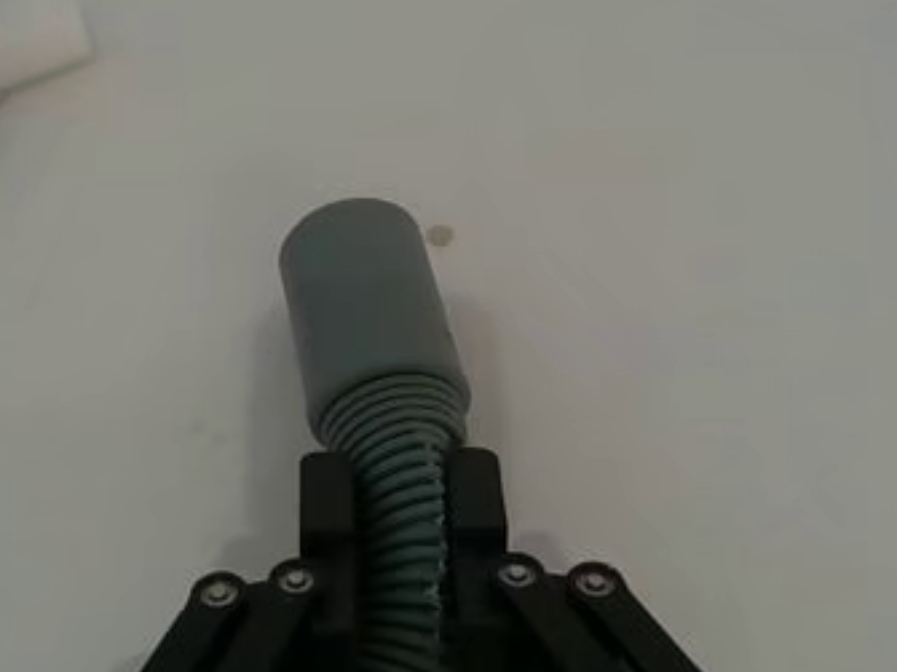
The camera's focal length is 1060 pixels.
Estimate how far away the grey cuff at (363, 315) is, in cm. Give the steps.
Real size: about 2.6 cm
Opposite edges: (292, 334), (440, 296)
Size in pixels = sqrt((440 - 292)^2 + (334 - 296)^2) = 153 px
Depth = focal length * real size / size in pixels = 1060 * 2.6 / 153 = 18.0 cm
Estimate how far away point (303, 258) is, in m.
0.186
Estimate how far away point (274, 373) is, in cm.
18.8
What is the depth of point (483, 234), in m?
0.201
